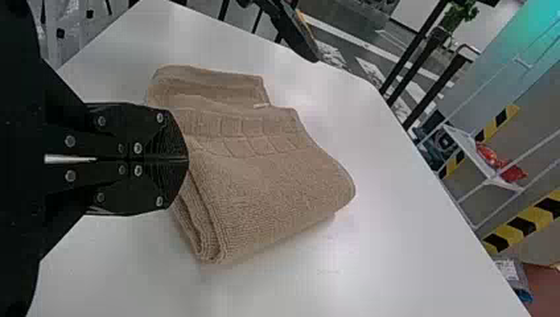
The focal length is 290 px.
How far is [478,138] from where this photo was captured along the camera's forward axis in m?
2.10

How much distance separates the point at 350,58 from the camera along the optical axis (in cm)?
421.5

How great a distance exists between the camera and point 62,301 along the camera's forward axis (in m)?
0.18

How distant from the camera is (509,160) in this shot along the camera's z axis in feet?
6.00

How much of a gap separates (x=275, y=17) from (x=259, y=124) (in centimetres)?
17.4

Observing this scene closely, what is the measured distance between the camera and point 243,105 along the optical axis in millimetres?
412

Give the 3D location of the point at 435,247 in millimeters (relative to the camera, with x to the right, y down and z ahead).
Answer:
(201, 120, 379)

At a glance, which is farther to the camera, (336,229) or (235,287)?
(336,229)

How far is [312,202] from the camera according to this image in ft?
1.00

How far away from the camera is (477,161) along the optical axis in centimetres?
171.0

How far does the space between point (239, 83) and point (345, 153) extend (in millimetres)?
199

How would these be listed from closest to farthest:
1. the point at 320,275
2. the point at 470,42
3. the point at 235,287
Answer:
the point at 235,287 → the point at 320,275 → the point at 470,42

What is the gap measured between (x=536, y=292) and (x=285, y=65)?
2.32 metres

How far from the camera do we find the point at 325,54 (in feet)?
12.55

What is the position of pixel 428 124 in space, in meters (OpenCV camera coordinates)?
(1.305, -0.294, 2.582)

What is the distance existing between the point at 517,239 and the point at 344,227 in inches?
79.75

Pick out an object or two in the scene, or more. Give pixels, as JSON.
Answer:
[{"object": "towel", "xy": [264, 178]}]

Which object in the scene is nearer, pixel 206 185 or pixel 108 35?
pixel 206 185
